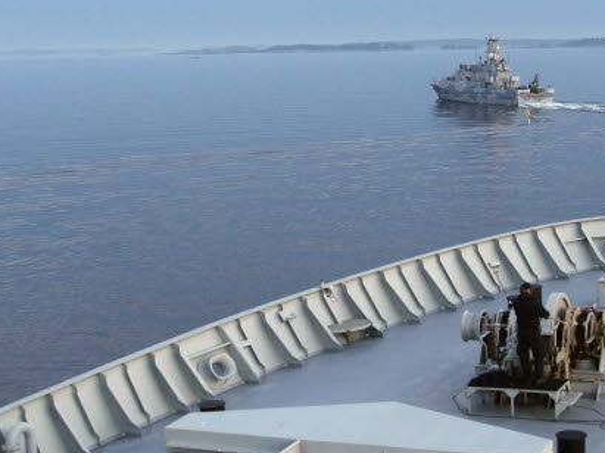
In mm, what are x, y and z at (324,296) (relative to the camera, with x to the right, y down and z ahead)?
(330, 1029, 16745)

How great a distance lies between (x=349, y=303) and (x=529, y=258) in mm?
4592

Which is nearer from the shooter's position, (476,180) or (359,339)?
(359,339)

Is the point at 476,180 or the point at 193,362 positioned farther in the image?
the point at 476,180

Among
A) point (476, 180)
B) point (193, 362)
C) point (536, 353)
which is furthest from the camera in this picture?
point (476, 180)

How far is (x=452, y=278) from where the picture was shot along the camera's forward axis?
18.7 meters

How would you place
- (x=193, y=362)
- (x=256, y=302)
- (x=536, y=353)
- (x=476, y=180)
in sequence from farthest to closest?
(x=476, y=180) → (x=256, y=302) → (x=193, y=362) → (x=536, y=353)

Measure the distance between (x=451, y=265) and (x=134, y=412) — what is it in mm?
7489

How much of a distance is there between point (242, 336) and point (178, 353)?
1329mm

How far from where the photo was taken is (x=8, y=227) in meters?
41.2

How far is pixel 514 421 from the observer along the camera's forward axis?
12.5 meters

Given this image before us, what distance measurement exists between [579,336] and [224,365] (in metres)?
4.50

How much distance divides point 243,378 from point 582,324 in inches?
173

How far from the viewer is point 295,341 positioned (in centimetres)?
1581

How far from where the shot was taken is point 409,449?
8.88m

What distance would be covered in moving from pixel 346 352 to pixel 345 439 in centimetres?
679

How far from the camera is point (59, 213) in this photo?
145 ft

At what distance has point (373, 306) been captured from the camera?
56.9 feet

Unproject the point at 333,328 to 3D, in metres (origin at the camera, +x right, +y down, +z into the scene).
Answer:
(0.45, 1.46, 16.27)

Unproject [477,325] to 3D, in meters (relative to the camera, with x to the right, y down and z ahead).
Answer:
(2.13, 1.21, 13.76)

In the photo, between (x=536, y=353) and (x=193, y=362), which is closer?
(x=536, y=353)

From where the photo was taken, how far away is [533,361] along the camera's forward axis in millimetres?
12524

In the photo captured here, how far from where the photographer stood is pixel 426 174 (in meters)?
54.5
